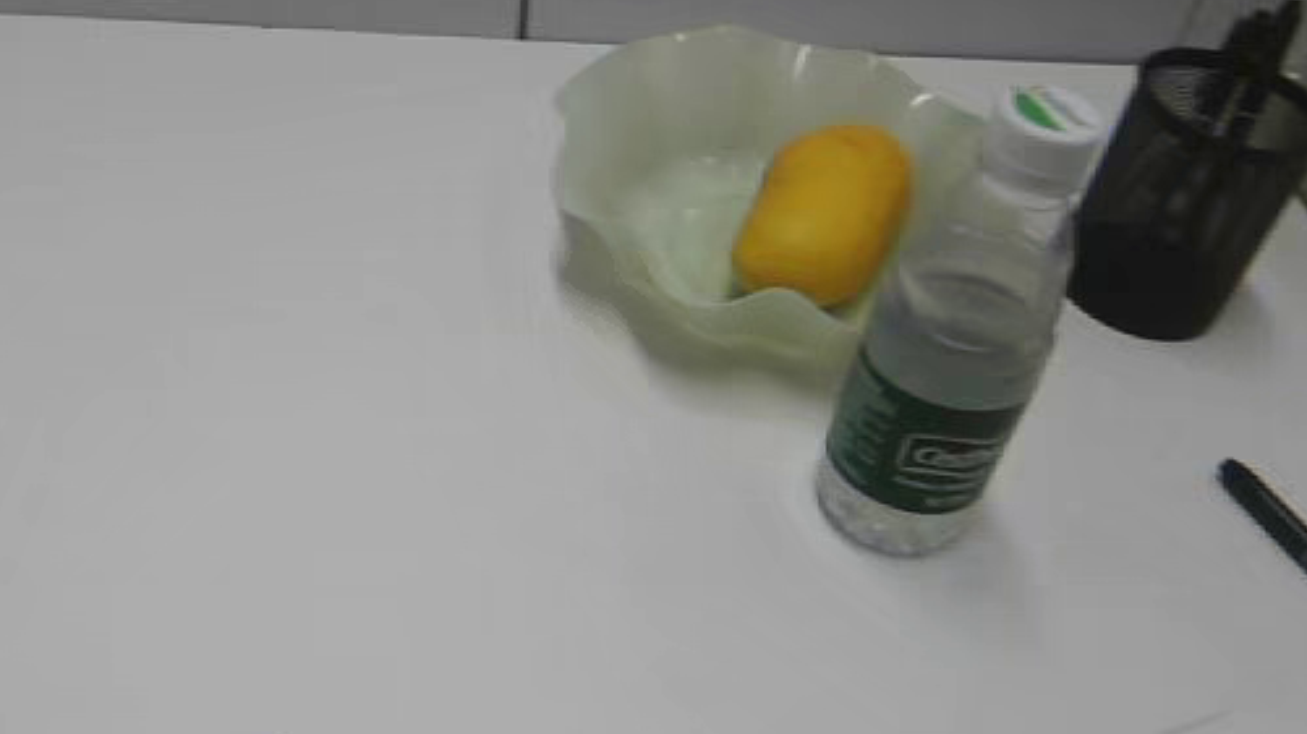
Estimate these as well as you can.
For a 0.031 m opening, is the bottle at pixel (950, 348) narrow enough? nope
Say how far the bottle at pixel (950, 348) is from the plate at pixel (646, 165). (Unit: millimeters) 243 mm
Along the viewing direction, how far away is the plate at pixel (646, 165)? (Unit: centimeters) 61.1 cm
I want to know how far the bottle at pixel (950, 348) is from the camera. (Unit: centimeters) 41.1 cm
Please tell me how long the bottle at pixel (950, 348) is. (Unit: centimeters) 17.0 cm
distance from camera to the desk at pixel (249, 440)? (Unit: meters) 0.478 m
